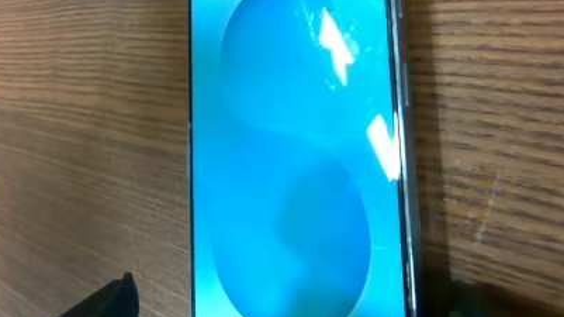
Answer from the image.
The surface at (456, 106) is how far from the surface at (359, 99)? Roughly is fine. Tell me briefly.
The distance is about 2 cm.
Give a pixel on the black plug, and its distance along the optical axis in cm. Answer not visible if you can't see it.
not visible
